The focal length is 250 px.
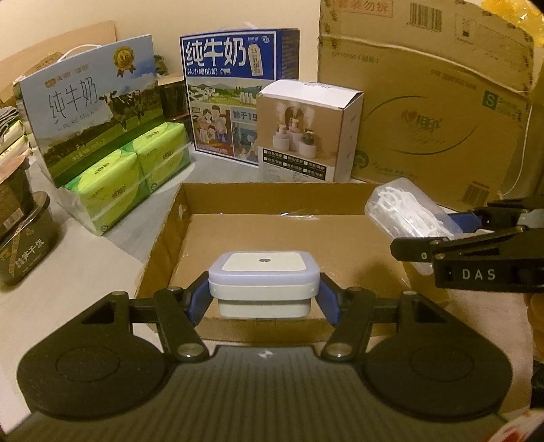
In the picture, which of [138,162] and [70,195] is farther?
[138,162]

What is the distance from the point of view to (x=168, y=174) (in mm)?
478

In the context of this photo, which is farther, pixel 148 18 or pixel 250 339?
pixel 148 18

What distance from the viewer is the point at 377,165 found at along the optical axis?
0.44 m

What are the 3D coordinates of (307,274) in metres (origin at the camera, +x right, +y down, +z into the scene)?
(0.020, 0.028, 0.118)

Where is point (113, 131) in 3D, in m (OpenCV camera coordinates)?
(-0.276, -0.154, 0.383)

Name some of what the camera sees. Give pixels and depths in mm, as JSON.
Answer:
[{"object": "open shallow cardboard tray", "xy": [272, 197], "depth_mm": 379}, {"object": "large cardboard box", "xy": [435, 112], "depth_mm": 323}, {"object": "white humidifier box", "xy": [306, 133], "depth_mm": 333}, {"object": "small white square night light", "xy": [264, 281], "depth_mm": 117}, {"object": "floss box", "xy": [408, 211], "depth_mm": 186}]

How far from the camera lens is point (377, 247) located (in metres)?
0.35

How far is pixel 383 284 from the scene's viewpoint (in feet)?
0.99

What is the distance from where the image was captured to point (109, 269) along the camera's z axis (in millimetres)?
320

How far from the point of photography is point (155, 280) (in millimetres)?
266

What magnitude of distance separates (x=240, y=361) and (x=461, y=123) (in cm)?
45.9

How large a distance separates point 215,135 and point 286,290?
1.533ft

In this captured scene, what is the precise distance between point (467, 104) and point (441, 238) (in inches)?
12.62

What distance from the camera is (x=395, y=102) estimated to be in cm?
35.2

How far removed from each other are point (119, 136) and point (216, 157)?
21.9 cm

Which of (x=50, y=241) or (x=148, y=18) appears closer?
(x=50, y=241)

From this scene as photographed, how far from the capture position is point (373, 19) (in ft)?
0.94
